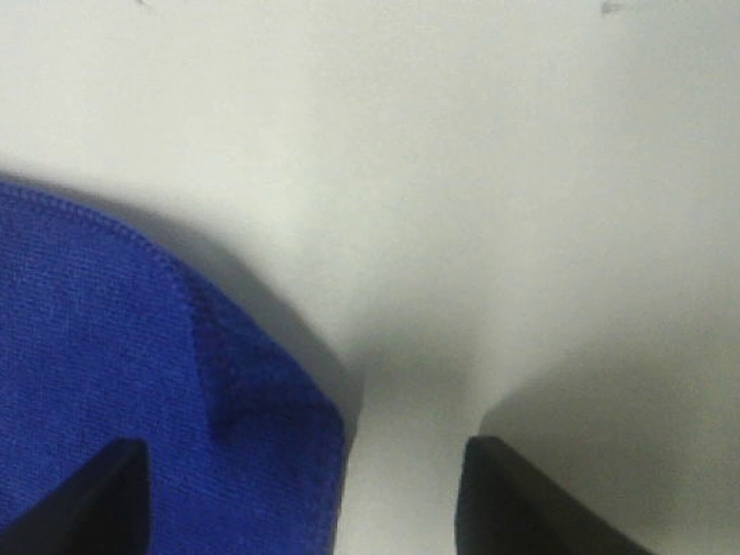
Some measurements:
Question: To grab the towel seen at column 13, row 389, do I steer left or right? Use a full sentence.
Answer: Horizontally, the towel seen at column 13, row 389 is offset from the gripper to the left.

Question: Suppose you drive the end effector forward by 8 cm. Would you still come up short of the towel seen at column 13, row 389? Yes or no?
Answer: No

